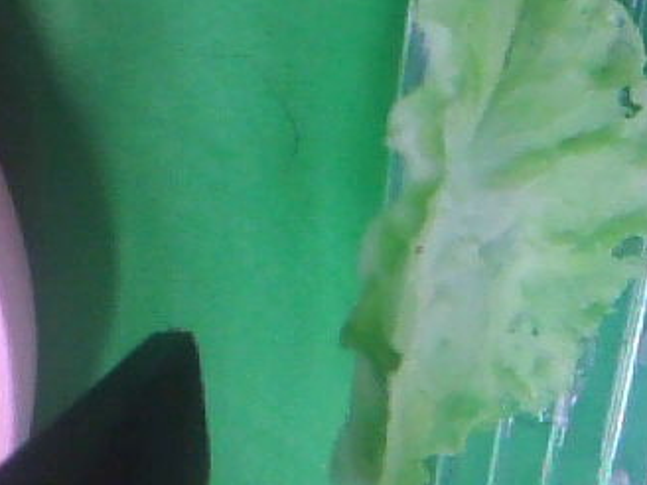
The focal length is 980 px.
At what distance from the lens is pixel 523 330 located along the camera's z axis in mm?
194

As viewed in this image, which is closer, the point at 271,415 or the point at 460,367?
the point at 460,367

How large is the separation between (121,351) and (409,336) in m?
0.108

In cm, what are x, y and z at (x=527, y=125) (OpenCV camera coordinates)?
(3.7, -2.1, 17.4)

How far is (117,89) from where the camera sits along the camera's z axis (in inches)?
7.40

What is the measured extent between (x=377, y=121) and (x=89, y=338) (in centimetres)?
7.4

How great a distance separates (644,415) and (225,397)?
0.282 feet

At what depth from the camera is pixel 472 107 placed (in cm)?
16.9

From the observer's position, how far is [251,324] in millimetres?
204

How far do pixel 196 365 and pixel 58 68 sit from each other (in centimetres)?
8.6

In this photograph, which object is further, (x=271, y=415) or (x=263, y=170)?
(x=271, y=415)

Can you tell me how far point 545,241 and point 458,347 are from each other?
26 millimetres

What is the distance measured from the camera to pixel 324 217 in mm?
194

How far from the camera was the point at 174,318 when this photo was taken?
8.10 inches

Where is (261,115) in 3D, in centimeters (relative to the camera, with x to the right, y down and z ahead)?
(-1.2, -2.4, 18.7)

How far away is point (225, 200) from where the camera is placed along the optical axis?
0.194 meters

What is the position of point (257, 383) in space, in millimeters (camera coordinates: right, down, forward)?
(-13, 28, 209)

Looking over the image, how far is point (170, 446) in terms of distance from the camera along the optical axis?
11.3 centimetres

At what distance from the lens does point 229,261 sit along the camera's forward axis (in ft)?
0.654

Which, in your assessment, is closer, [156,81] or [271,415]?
[156,81]
